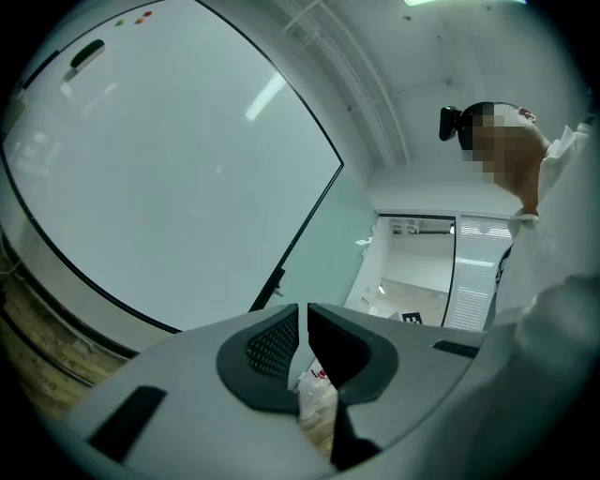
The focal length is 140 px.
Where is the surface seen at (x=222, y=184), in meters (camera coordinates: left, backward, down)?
(0.206, -0.334, -0.143)

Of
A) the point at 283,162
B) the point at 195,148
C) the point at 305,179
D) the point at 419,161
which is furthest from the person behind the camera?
the point at 419,161

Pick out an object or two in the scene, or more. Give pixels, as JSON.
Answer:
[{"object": "board", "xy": [160, 178]}]

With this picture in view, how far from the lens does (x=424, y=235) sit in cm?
266.3

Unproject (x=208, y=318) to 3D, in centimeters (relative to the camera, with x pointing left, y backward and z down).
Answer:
(26.4, -33.2, 23.2)

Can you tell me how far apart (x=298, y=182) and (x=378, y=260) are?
8.459 feet

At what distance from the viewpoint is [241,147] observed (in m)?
0.347

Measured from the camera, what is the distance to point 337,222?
128.4 centimetres

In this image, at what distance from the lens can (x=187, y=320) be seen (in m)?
0.295

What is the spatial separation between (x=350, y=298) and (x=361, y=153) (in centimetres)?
206.2

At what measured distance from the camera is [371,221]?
5.048ft

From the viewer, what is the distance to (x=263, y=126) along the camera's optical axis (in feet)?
1.232

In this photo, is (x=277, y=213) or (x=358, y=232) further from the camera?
(x=358, y=232)

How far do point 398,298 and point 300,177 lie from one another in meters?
4.542

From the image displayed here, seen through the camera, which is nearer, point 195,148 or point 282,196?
point 195,148

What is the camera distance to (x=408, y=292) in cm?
299.1

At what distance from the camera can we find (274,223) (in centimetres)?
44.8

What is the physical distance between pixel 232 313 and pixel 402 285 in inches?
136.39
